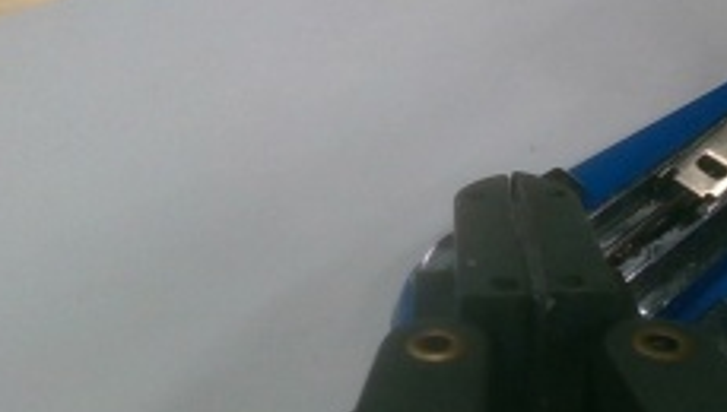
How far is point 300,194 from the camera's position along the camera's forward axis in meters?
0.165

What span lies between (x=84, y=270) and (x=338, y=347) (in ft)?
0.192

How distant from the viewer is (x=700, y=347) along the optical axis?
0.067 metres

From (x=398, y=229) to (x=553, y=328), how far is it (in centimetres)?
8.3

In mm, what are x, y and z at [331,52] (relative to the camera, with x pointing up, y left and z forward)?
(45, 9, 201)

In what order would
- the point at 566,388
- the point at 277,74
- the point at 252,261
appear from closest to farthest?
the point at 566,388
the point at 252,261
the point at 277,74

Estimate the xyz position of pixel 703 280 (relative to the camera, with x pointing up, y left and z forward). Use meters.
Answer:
(-0.014, -0.063, 0.121)

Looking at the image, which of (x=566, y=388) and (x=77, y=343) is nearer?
(x=566, y=388)

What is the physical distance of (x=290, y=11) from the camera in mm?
216

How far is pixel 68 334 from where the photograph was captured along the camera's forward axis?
14.3cm

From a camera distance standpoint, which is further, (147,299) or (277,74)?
(277,74)

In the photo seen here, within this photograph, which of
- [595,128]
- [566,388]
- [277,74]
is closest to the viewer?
[566,388]

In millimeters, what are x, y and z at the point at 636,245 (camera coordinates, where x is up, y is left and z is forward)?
(-6, -42, 102)

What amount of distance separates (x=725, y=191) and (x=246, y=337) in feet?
0.318

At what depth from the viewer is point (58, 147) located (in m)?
0.180

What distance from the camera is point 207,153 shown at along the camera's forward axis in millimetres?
176

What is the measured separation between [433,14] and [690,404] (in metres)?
0.173

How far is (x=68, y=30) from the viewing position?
0.702ft

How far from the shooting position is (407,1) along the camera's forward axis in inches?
8.58

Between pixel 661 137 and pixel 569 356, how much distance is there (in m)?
0.100

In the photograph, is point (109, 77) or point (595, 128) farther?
point (109, 77)

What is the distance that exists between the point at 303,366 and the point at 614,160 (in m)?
0.082

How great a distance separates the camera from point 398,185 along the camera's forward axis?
16.5 centimetres
